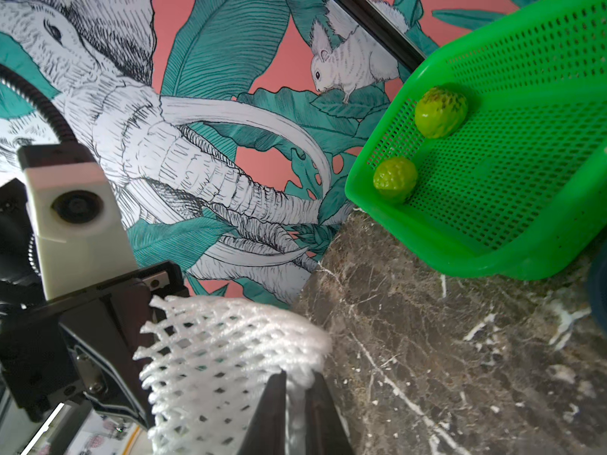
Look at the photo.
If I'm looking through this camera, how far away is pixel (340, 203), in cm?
71.3 centimetres
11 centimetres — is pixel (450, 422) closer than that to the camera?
No
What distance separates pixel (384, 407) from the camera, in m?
0.324 metres
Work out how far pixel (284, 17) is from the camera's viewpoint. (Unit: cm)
56.9 centimetres
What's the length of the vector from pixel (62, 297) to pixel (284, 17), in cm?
63.7 centimetres
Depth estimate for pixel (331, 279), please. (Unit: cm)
58.4 centimetres
